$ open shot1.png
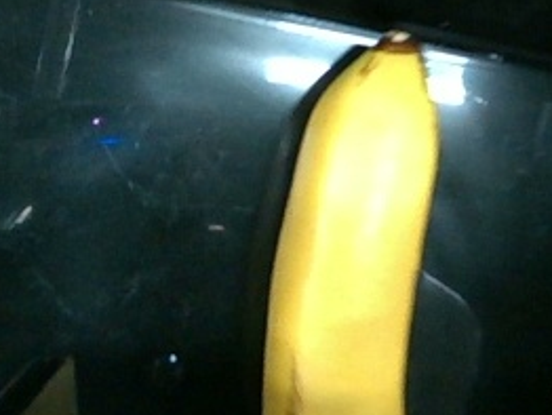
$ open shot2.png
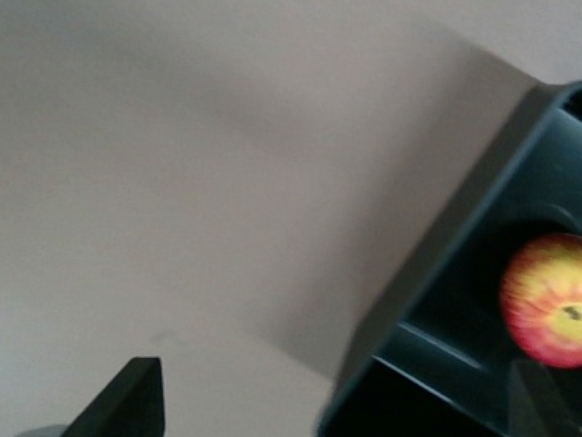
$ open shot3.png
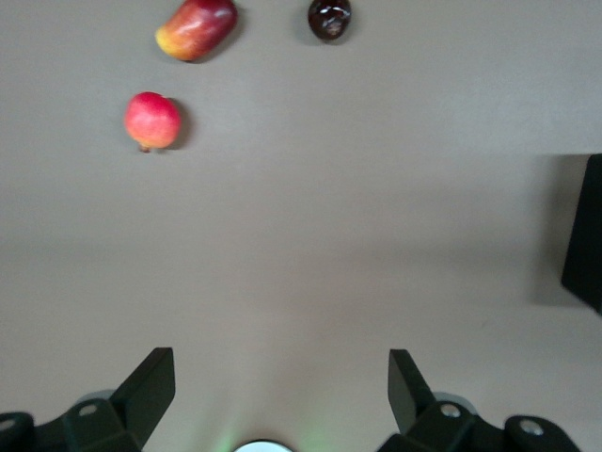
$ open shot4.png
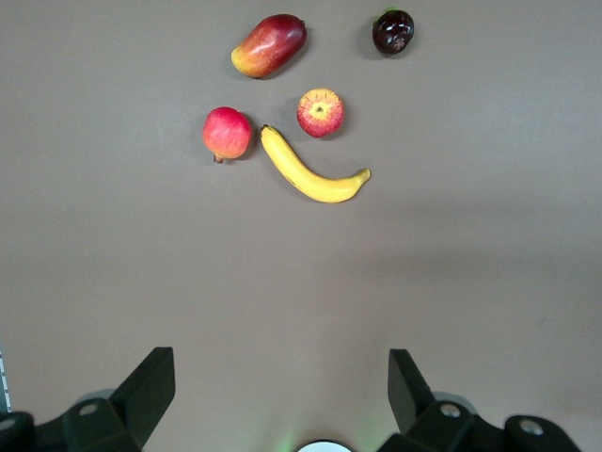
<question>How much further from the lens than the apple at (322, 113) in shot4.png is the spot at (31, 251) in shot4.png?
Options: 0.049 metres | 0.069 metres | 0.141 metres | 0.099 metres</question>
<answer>0.141 metres</answer>
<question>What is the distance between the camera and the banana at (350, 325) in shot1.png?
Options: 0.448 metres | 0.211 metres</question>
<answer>0.211 metres</answer>
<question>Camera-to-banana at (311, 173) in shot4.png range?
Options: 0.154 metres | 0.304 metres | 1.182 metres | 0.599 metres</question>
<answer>0.599 metres</answer>
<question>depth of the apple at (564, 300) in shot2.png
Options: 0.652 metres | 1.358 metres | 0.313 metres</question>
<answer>0.313 metres</answer>
